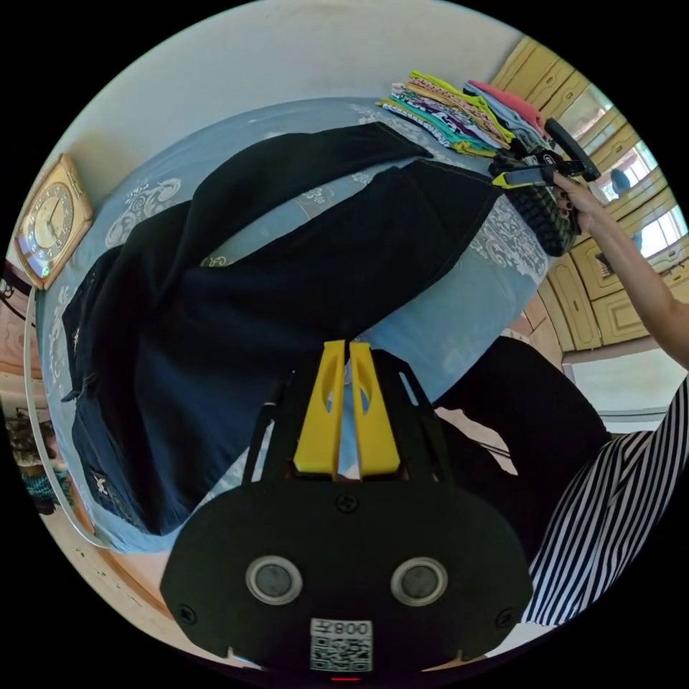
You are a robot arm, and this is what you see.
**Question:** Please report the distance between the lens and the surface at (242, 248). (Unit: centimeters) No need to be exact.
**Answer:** Looks like 24 centimeters.

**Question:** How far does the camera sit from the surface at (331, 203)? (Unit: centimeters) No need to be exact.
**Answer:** Roughly 27 centimeters from the viewpoint.

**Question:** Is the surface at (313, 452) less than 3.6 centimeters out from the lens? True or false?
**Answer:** false

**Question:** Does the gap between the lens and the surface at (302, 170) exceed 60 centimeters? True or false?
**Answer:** false

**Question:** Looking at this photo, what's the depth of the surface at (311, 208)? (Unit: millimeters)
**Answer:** Looks like 260 millimeters.

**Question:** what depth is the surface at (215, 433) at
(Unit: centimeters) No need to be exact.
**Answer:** 20 centimeters or so.

